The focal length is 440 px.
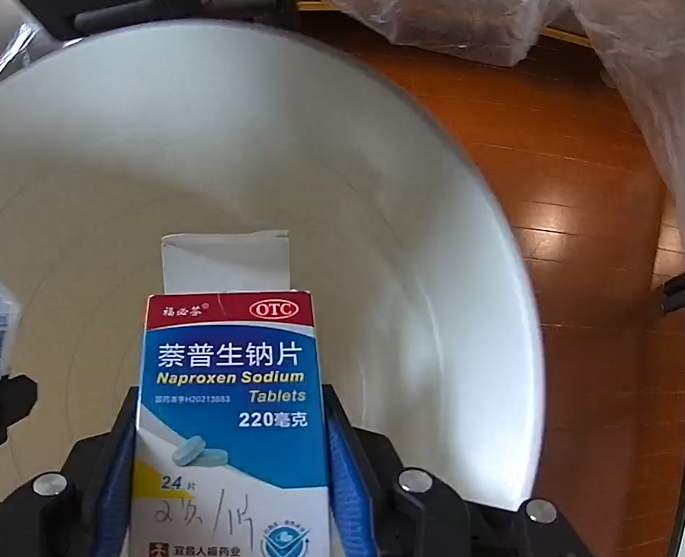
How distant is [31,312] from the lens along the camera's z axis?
0.706ft

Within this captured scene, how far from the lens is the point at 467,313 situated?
135 mm

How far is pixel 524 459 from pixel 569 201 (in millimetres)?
1012

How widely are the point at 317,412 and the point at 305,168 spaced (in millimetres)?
114

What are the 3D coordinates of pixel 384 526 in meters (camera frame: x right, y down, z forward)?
(0.010, 0.044, 0.071)

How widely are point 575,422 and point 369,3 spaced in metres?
0.85

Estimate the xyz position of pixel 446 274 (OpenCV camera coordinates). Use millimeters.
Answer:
(34, -1, 143)

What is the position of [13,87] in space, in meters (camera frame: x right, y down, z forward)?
(-0.138, -0.089, 0.141)

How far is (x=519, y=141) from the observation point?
3.245 feet

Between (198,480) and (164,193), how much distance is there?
0.17 metres

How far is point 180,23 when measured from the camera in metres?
0.14

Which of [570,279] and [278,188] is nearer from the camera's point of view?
[278,188]

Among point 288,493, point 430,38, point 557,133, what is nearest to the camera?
point 288,493

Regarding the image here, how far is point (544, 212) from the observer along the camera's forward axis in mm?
935

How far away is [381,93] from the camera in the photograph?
5.15 inches

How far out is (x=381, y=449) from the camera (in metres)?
0.09

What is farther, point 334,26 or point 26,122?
point 334,26

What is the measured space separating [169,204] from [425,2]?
1.626ft

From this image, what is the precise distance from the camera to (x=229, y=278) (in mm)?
137

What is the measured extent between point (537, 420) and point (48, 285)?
0.26 metres

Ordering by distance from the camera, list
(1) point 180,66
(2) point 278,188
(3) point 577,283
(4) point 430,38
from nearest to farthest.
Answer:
(1) point 180,66, (2) point 278,188, (4) point 430,38, (3) point 577,283

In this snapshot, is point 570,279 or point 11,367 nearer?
point 11,367

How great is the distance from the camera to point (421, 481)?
79 mm
